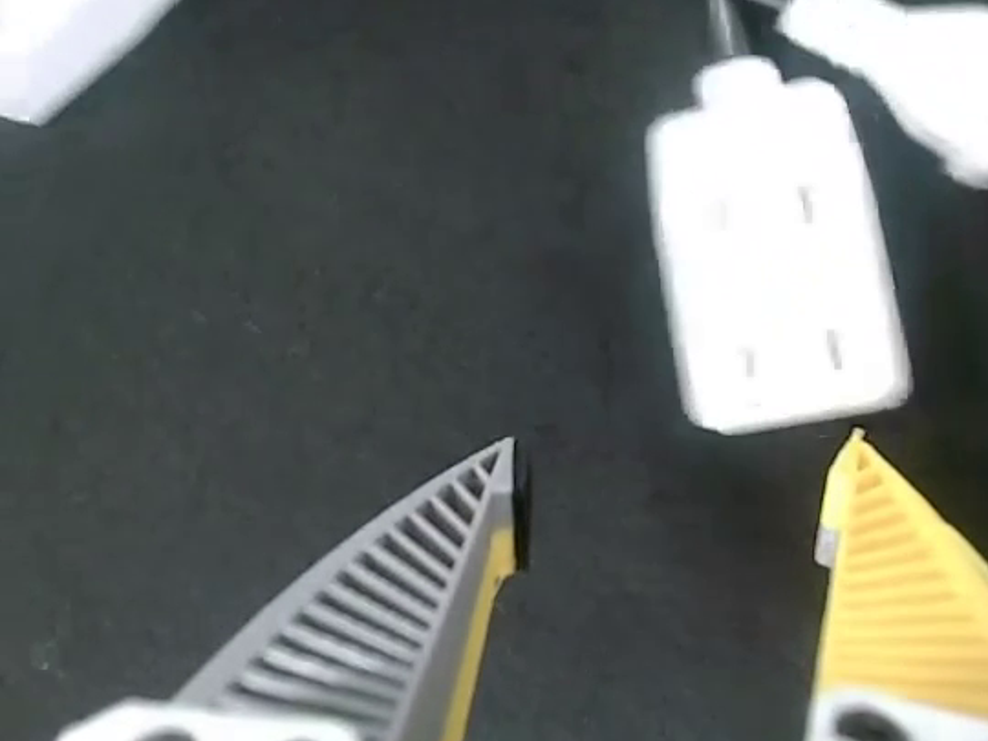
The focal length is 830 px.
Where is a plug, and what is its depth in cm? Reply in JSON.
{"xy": [970, 77], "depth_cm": 12.0}
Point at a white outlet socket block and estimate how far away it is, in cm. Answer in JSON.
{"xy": [787, 330], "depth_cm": 12.1}
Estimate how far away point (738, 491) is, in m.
0.142
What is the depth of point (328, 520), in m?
0.162
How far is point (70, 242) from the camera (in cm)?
17.8
